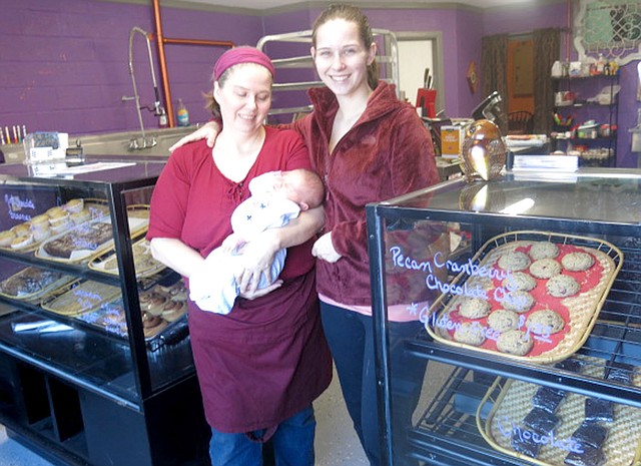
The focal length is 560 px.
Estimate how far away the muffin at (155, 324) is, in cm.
207.6
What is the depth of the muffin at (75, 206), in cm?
210.9
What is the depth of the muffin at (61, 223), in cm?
214.5
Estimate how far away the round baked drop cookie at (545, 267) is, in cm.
140.5
